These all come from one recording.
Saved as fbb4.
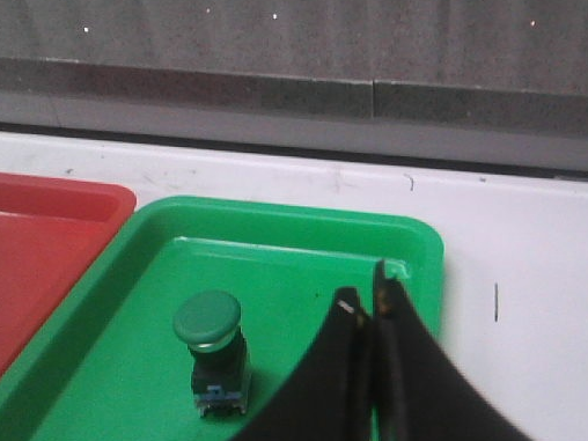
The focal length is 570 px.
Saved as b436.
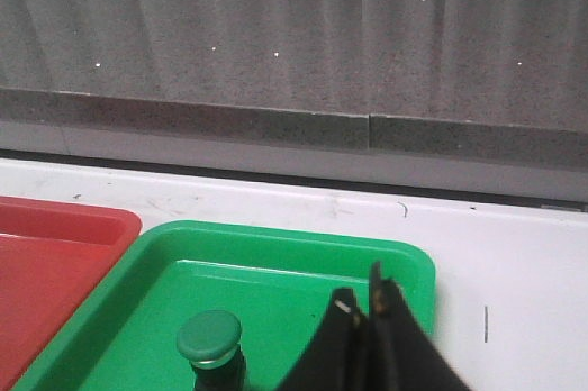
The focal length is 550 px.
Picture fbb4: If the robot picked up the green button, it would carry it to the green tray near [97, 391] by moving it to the left in the frame.
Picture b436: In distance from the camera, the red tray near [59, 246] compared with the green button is farther.
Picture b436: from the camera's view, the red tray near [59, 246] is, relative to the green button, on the left.
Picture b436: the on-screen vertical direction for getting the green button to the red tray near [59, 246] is up
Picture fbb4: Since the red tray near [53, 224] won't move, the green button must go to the left in the image to meet it.
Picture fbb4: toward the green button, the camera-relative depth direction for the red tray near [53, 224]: closer
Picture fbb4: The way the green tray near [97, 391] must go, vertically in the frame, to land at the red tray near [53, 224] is up.
